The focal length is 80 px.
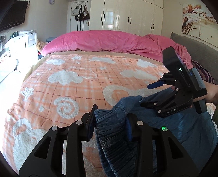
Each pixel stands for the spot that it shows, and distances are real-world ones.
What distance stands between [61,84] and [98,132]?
0.22 meters

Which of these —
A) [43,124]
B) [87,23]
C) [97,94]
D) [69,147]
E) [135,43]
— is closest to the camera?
[69,147]

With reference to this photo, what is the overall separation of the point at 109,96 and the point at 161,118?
148 millimetres

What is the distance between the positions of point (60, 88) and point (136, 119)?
233 mm

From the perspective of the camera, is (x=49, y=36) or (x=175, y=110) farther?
(x=49, y=36)

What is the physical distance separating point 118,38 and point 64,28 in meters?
2.82

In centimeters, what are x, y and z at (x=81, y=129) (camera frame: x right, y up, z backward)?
(-2.6, -4.0, -6.9)

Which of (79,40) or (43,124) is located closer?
(43,124)

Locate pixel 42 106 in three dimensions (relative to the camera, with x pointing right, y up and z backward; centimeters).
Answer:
(-17.6, -5.3, -16.8)

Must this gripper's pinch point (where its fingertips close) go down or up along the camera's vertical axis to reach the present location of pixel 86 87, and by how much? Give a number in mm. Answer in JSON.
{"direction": "up", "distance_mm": 33}

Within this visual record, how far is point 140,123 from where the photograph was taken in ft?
0.25

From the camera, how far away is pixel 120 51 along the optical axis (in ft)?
2.27

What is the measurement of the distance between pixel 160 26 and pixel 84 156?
10.891ft

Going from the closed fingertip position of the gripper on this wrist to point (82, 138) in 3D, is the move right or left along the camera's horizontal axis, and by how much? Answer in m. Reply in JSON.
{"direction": "left", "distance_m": 0.023}

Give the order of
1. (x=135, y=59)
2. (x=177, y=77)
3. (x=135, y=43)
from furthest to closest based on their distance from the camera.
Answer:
(x=135, y=43), (x=135, y=59), (x=177, y=77)

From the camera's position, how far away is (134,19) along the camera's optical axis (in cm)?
184.3

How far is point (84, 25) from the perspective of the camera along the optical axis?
93.64 inches

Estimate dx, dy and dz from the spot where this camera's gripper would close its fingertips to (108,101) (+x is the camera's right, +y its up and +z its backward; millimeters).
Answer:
(0, -3, -86)

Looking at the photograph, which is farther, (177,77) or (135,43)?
(135,43)

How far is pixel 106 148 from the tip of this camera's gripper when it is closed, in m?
0.06

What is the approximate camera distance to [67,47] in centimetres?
59.3

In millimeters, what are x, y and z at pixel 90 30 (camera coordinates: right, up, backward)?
(-164, 518, -634)

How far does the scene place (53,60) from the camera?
0.41 metres

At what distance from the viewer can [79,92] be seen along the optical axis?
0.23 metres

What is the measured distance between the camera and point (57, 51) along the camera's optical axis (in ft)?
1.97

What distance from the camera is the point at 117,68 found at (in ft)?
1.28

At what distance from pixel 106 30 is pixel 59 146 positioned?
82.9 cm
